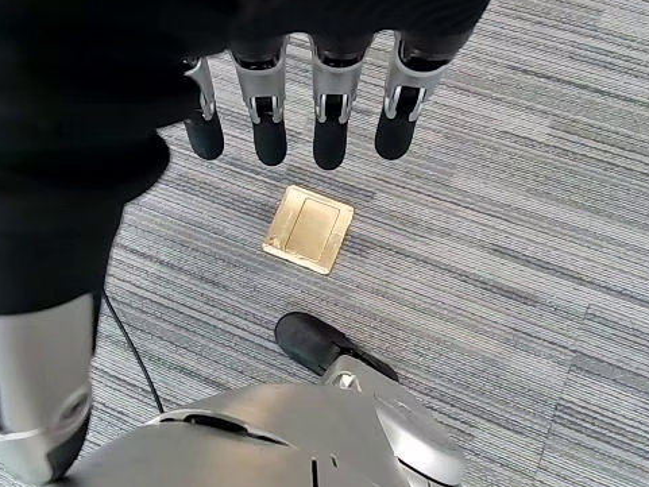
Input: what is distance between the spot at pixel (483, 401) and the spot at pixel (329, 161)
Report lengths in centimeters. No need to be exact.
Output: 48 centimeters
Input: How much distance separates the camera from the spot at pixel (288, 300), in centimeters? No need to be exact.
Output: 59 centimeters
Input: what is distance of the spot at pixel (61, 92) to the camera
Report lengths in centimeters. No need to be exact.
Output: 5 centimeters
